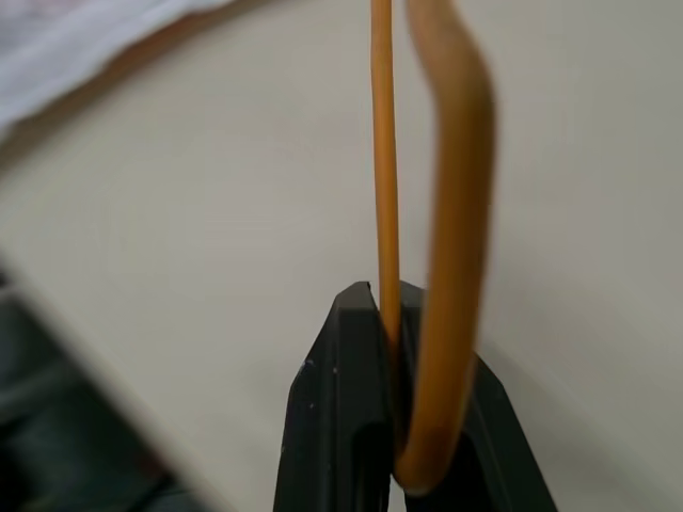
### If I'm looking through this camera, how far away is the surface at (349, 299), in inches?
In camera coordinates, the surface at (349, 299) has a depth of 2.9 in.

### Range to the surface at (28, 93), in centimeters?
The surface at (28, 93) is at a depth of 16.7 cm.

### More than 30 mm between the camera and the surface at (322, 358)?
yes

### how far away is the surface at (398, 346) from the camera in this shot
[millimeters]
Along the camera's viewing axis, the surface at (398, 346) is 69 mm out.

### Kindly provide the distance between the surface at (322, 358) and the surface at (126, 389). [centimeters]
The vector from the surface at (322, 358) to the surface at (126, 389) has a length of 12.2 cm.

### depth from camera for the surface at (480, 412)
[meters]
From where the picture was taken, the surface at (480, 412) is about 0.061 m away.

